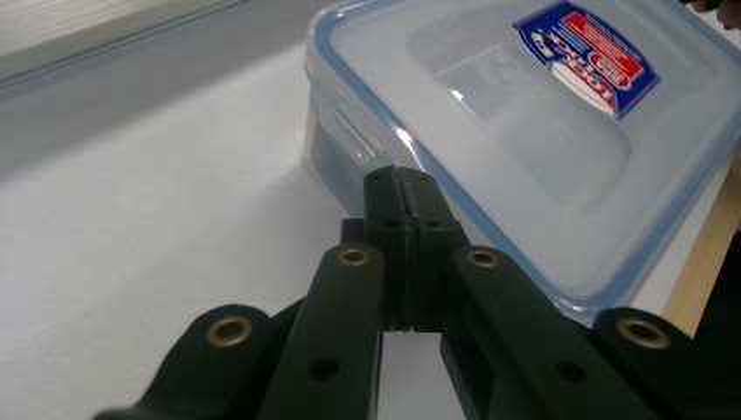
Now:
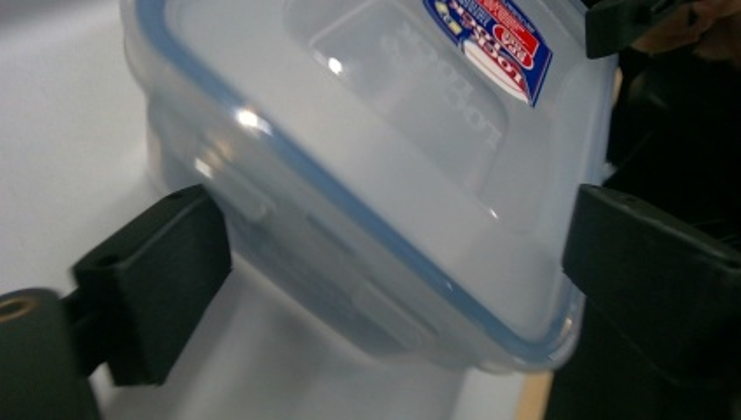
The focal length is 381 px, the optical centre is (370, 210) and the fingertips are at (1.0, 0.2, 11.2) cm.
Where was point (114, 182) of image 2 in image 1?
[280, 162]
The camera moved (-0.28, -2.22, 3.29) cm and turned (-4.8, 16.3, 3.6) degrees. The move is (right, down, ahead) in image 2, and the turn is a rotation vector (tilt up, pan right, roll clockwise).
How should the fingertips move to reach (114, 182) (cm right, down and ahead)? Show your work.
Same point in image 1: (280, 162)
Lens distortion: small
Without the rotation = (280, 162) rotated by (4.8, -16.3, -3.6) degrees = (147, 131)
Shift in y = 131 - 182 = -51 px
Pixels from centre = 131 - 210 = -79 px
Depth = (focal length * move down - pixels from centre * move ahead) / shift = (381 * (-2.22) - (-79) * 3.29) / (-51) = (-845.82 - (-259.91)) / (-51) = -585.91 / (-51) = 11.5 cm
Right of the camera = (x - centre x) * depth / focal length = (114 - 370) * 11.5 / 381 = -7.7 cm
Down from the camera = (y - centre y) * depth / focal length = (182 - 210) * 11.5 / 381 = -0.8 cm
From the fingertips = (right, down, depth) - fingertips = (-7.7, -0.8, 11.5) - (1.0, 0.2, 11.2) = (-8.7, -1.0, 0.3) cm
Would the fingertips close on that exact spot? no
